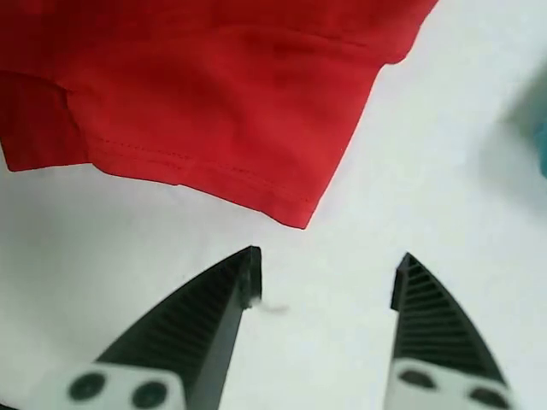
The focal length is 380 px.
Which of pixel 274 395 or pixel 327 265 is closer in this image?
pixel 327 265

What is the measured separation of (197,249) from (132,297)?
52 millimetres

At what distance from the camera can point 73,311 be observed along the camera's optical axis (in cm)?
22.6

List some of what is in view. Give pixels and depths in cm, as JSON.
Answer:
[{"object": "red shirt", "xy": [214, 102], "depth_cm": 16.7}]

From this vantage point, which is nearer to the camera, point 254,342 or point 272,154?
point 272,154

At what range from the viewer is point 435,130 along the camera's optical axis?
0.574 ft

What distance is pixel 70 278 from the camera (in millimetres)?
217

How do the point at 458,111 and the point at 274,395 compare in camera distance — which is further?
the point at 274,395

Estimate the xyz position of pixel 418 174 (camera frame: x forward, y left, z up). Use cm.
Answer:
(18.3, -6.5, 1.5)

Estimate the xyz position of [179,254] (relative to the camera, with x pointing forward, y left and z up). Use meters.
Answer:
(0.207, 0.055, -0.026)

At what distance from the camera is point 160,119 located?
0.17 metres

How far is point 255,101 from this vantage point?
16.6cm

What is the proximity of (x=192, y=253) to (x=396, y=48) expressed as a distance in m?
0.14

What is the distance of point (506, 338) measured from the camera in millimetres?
220

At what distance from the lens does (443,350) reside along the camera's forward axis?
85 mm

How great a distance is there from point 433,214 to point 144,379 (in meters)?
0.16

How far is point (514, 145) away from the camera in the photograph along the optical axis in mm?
176

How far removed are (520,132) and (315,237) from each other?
0.346ft
